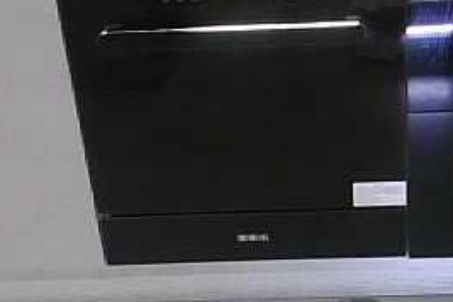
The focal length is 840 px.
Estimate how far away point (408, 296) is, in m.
1.658
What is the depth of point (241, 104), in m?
1.471
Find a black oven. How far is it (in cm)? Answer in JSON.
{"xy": [238, 68], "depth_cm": 144.1}
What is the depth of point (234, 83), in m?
1.453
